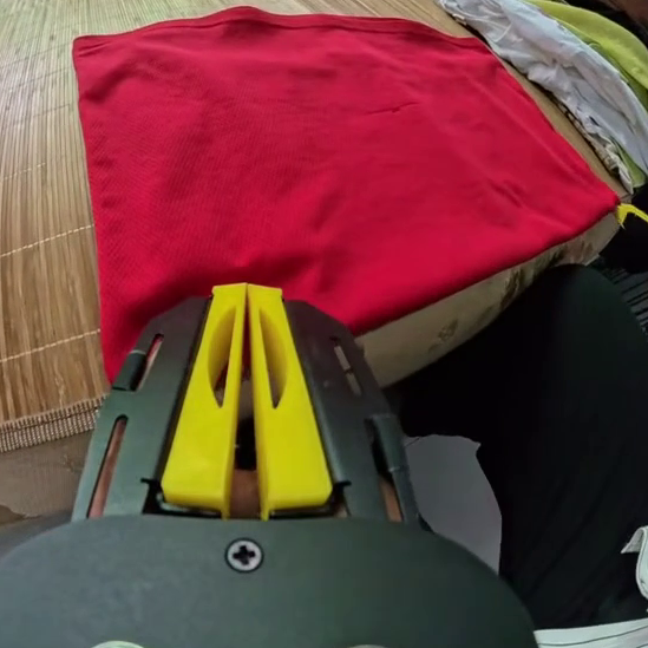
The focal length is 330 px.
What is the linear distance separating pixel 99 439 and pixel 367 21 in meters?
0.52

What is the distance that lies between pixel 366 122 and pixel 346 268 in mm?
156

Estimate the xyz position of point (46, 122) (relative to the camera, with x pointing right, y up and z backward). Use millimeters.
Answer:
(-220, 168, -175)

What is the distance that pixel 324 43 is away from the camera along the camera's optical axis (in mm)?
294

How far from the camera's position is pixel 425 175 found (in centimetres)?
26.1

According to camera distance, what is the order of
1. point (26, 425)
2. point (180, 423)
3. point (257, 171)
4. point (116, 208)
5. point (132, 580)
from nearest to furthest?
point (132, 580)
point (180, 423)
point (26, 425)
point (116, 208)
point (257, 171)

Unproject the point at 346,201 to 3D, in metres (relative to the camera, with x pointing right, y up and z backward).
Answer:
(0.018, 0.084, -0.222)

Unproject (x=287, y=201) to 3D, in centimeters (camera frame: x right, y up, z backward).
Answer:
(-2.1, 7.9, -20.4)

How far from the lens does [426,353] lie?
0.29 metres

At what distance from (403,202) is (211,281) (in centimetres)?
15.8

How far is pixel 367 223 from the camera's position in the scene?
0.727ft

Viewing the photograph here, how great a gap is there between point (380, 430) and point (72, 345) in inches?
6.37

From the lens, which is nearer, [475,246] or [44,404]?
[44,404]

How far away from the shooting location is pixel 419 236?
234mm

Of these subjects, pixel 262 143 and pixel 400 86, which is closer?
pixel 262 143

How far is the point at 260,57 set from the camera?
0.25 metres

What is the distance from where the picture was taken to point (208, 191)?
18.6 cm

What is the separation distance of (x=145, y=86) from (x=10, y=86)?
0.17 metres

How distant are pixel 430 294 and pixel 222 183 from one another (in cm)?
15.4

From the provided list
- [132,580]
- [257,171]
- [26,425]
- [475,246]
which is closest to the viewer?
[132,580]

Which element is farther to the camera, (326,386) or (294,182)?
(294,182)

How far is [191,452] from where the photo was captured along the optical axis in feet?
0.22

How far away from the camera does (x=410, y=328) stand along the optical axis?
239 millimetres
